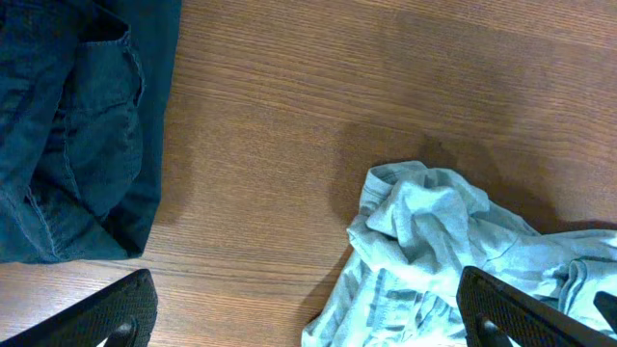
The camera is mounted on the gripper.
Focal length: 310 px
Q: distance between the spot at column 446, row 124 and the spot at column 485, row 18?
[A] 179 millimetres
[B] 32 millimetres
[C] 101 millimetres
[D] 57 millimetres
[C] 101 millimetres
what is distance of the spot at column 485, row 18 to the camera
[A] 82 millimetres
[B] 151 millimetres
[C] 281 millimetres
[C] 281 millimetres
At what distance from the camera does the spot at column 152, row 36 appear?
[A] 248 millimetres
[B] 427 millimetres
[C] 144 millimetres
[A] 248 millimetres
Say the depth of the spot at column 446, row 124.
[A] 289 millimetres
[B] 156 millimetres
[A] 289 millimetres
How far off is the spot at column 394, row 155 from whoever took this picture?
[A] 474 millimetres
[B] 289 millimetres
[B] 289 millimetres
